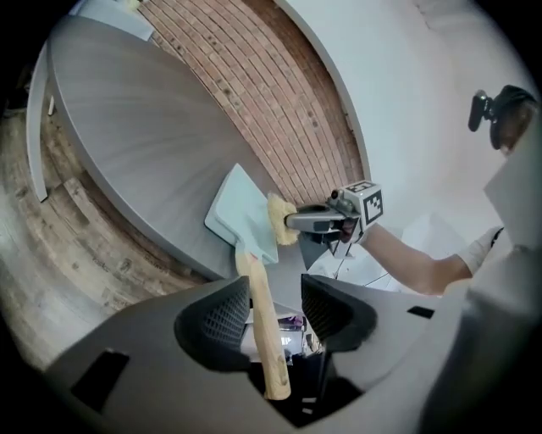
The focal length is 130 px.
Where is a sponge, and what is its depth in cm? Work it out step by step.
Position in the image: (279, 219)
Edge pixels: (281, 198), (286, 245)
Size in the image = √((286 − 281)² + (245 − 198)²) = 47 px
Actual size ≈ 8.2 cm
Distance = focal length × actual size / size in the image = 130 × 8.2 / 47 = 22.7 cm
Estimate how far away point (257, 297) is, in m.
0.124
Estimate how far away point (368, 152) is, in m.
0.678
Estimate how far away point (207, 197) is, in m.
0.197
